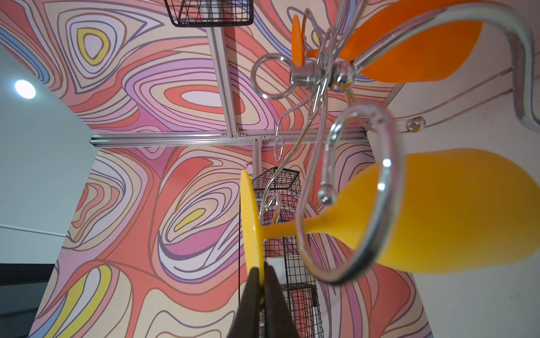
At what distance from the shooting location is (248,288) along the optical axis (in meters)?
0.08

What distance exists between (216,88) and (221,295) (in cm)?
52.0

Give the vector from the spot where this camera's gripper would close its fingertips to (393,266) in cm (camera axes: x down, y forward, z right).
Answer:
(0.8, 2.6, 8.7)

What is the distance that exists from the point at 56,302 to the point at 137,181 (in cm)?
33.7

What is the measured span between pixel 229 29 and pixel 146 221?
534mm

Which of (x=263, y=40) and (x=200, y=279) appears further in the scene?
(x=200, y=279)

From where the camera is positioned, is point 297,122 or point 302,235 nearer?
point 302,235

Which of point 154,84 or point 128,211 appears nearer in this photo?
point 154,84

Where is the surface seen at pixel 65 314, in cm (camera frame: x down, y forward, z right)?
(34.2, 47.4, -48.5)

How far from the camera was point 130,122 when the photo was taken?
2.056 ft

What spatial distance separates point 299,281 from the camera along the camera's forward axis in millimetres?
390

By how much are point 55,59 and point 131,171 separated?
32.0 centimetres

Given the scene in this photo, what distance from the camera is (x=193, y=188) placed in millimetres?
617

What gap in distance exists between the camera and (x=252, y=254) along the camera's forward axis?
108 millimetres

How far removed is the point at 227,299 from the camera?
19.25 inches

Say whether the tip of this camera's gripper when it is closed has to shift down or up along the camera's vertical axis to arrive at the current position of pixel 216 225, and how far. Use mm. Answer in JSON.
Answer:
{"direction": "down", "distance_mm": 106}

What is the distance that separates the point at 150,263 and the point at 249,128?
1.586ft

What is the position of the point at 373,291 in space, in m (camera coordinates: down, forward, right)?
(0.303, 0.502, 0.304)

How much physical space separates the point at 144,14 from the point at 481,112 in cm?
63.3

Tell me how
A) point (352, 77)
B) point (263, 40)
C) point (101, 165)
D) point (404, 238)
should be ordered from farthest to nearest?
point (101, 165) > point (263, 40) > point (352, 77) > point (404, 238)

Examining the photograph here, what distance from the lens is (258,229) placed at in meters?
0.10

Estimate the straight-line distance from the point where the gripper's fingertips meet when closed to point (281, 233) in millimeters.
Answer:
31

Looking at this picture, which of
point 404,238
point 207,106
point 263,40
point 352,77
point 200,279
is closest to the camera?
point 404,238

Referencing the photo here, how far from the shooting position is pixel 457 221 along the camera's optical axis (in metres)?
0.10

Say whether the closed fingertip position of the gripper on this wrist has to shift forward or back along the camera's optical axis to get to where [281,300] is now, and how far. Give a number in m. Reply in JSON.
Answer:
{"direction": "back", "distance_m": 0.025}

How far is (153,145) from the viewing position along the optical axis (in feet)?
2.23

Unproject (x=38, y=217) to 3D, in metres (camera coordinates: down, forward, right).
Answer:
(0.332, 1.387, -1.617)
